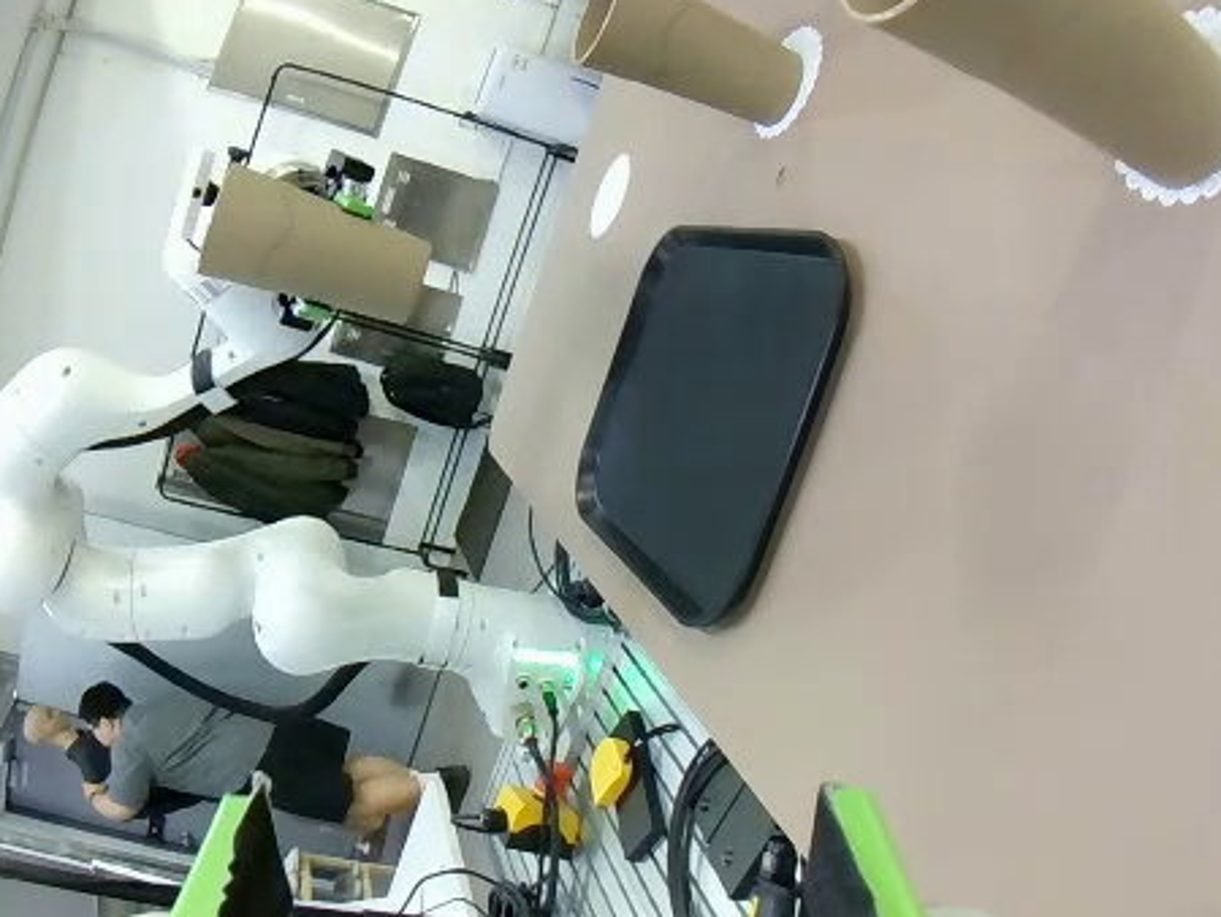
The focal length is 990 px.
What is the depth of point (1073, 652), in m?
0.34
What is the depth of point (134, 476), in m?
4.21
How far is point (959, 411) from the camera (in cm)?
43.7
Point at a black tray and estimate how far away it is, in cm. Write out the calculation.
Pixel: (723, 362)
Endpoints: (647, 585), (770, 231)
Size in pixels = sqrt((770 - 647)^2 + (585 - 231)^2) = 375 px
Physical size: about 26.5 cm
Distance from the camera = focal length * physical size / size in pixels = 990 * 26.5 / 375 = 70.0 cm
